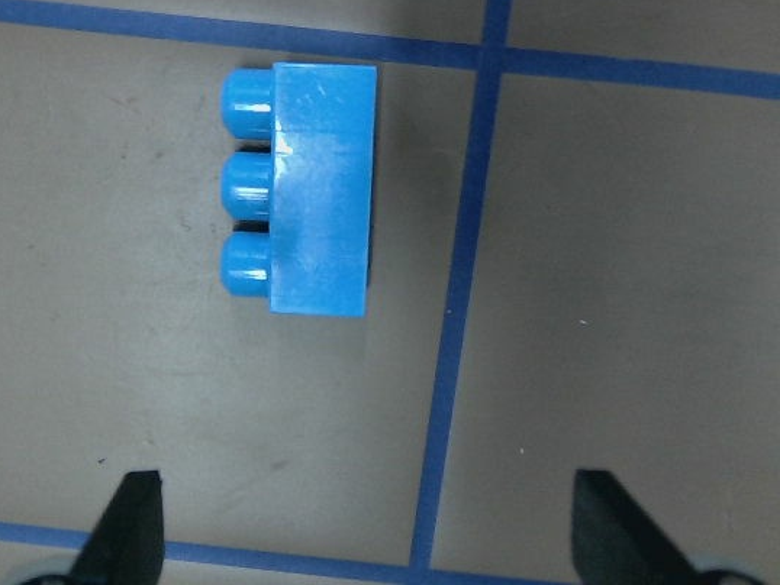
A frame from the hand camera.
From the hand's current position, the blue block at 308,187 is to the left.
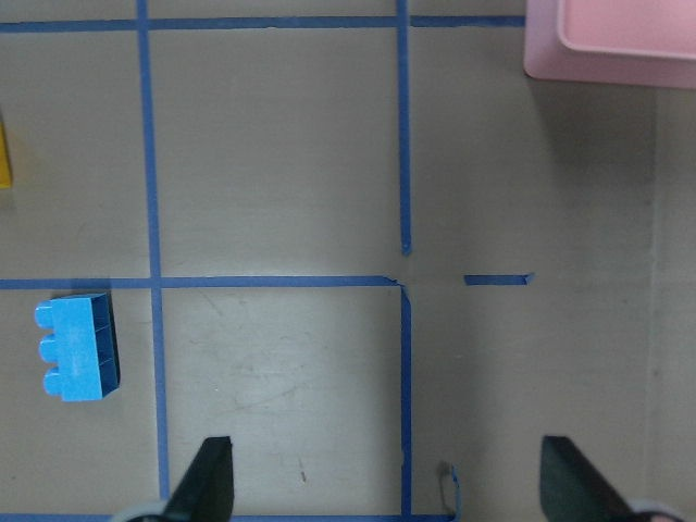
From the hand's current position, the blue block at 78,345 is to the left.
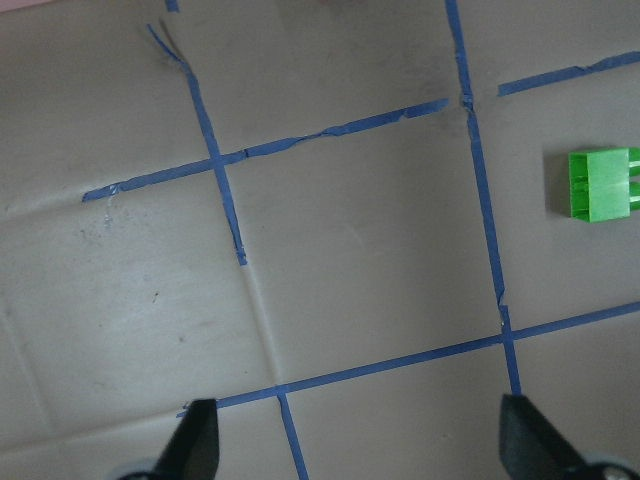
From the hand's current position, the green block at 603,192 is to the right.
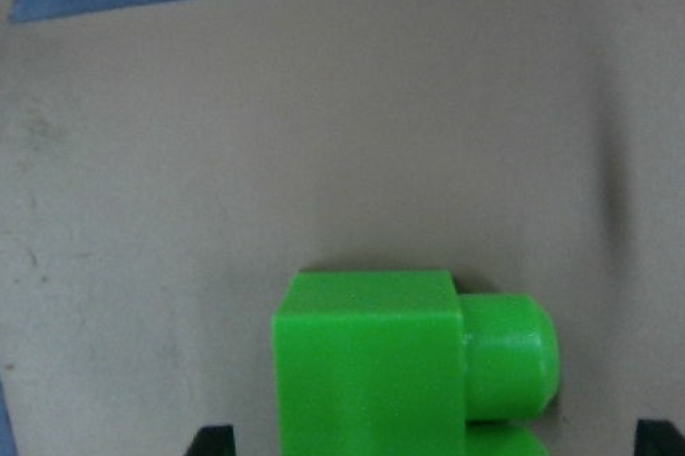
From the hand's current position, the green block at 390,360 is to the left.
